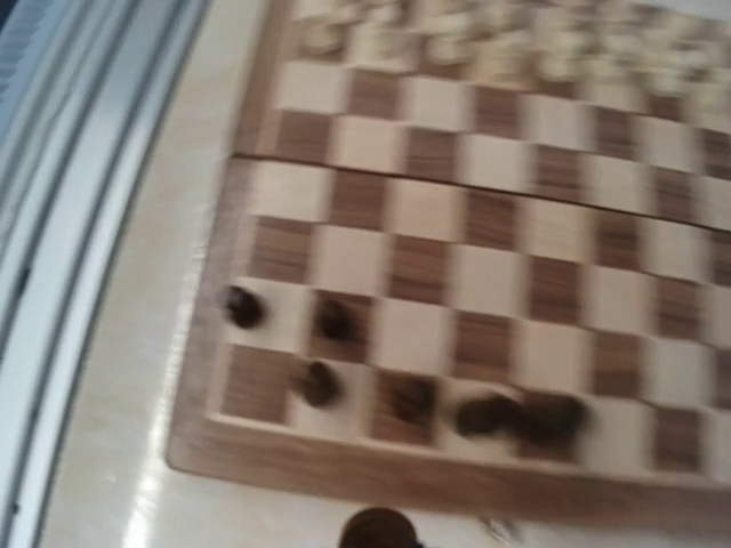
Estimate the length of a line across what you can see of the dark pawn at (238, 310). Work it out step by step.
Real size ≈ 1.4 cm
Opposite edges: (230, 319), (254, 294)
Size in pixels = √((254 - 230)² + (319 - 294)²) = 35 px
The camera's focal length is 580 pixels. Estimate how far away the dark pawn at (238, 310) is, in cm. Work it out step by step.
Depth = focal length · real size / size in pixels = 580 · 1.4 / 35 = 23.2 cm
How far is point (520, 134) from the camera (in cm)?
27.5
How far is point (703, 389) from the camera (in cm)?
23.9
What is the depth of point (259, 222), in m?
0.260
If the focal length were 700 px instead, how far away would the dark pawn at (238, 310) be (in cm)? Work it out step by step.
Depth = focal length · real size / size in pixels = 700 · 1.4 / 35 = 28.0 cm
